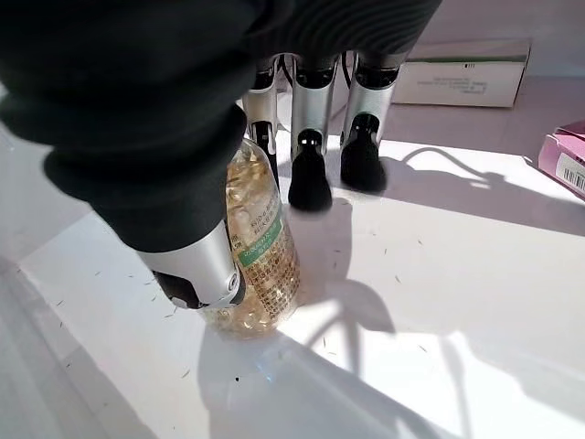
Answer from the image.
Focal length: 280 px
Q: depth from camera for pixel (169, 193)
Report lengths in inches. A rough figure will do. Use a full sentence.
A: Pixel (169, 193) sits 2 inches from the camera.
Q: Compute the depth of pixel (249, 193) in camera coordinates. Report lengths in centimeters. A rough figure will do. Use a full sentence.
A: In camera coordinates, pixel (249, 193) has a depth of 9 centimeters.
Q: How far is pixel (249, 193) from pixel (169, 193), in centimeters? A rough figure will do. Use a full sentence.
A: A straight line from pixel (249, 193) to pixel (169, 193) would be 4 centimeters long.
